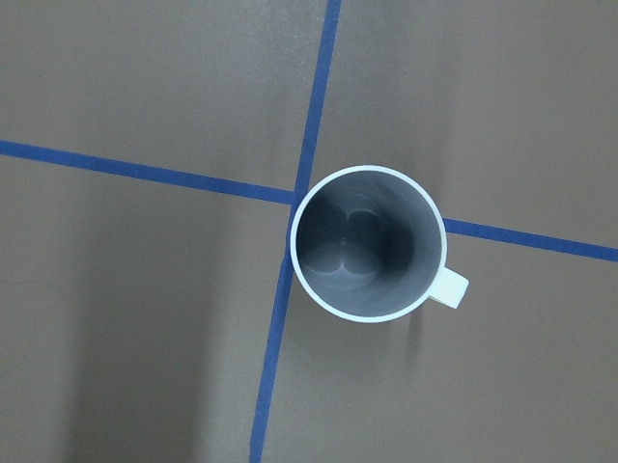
<question>how far away is the surface at [119, 190] from the camera in this shot
(Unit: mm)</question>
<answer>Depth: 315 mm.</answer>
<question>Where along the depth axis is the cup at [366, 241], counting from the camera in mm?</question>
<answer>323 mm from the camera.</answer>
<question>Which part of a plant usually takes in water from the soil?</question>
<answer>The roots</answer>
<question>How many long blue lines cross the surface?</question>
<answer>There are two long blue lines.</answer>
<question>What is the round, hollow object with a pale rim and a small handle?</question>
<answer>A cup or mug</answer>
<question>What's the camera's distance to the surface at [8, 312] in mm?</question>
<answer>309 mm or so.</answer>
<question>depth of the surface at [433, 104]
(Unit: mm)</question>
<answer>Roughly 332 mm from the viewpoint.</answer>
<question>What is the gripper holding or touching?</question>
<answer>No gripper can be seen in the photo, and nothing appears to be held.</answer>
